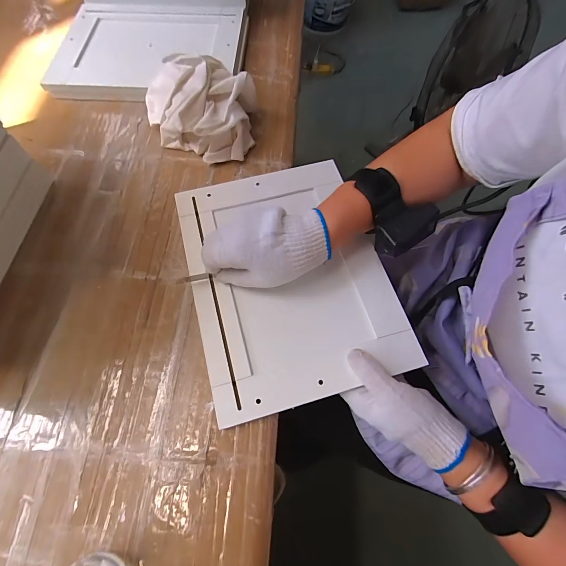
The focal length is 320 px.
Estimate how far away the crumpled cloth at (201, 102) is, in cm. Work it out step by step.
Endpoints: (145, 105), (257, 105)
Real size: about 15.3 cm
Apparent size = 257 - 145 = 112 px
Depth = focal length * real size / apparent size = 320 * 15.3 / 112 = 43.7 cm
